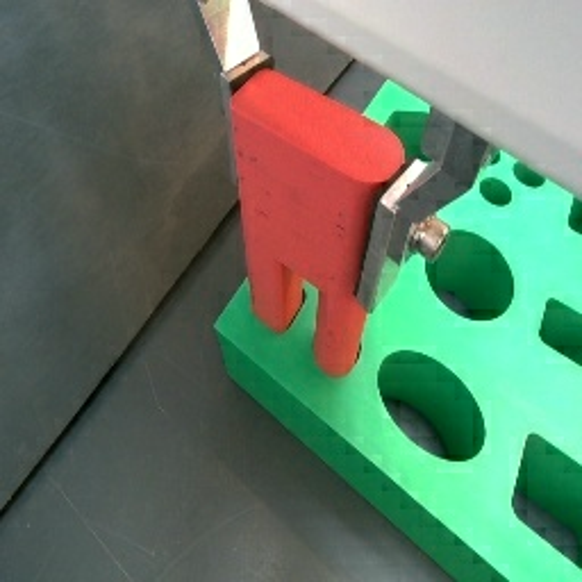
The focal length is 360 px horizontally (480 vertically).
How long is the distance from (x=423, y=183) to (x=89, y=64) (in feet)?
0.74

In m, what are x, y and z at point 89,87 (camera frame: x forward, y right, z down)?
(0.227, -0.125, -0.099)

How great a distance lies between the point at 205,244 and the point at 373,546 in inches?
8.11

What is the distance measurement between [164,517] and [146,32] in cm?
24.3

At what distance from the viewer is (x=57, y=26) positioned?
0.21m

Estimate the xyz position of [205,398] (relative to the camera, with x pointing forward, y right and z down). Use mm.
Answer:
(239, -53, 53)

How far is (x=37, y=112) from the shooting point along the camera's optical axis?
20.8 cm

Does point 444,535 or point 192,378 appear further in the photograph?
point 192,378

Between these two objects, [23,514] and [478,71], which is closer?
[478,71]

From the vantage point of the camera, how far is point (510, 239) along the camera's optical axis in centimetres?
22.6

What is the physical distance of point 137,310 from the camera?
0.25 m

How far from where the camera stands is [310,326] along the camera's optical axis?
203 mm

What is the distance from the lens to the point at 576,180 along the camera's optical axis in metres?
0.06

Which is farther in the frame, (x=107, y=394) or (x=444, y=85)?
(x=107, y=394)

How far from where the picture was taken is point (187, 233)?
28.0 centimetres

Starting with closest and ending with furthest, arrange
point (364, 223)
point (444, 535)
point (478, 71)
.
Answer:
1. point (478, 71)
2. point (364, 223)
3. point (444, 535)

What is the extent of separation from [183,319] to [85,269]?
0.07 metres

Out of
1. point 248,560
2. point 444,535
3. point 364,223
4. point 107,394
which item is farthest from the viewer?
point 107,394

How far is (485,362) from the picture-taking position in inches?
7.49

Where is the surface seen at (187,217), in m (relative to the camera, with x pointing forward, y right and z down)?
(0.280, -0.076, -0.045)

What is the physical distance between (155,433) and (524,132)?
8.95 inches

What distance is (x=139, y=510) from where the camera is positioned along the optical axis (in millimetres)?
210

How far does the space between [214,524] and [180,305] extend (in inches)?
4.77
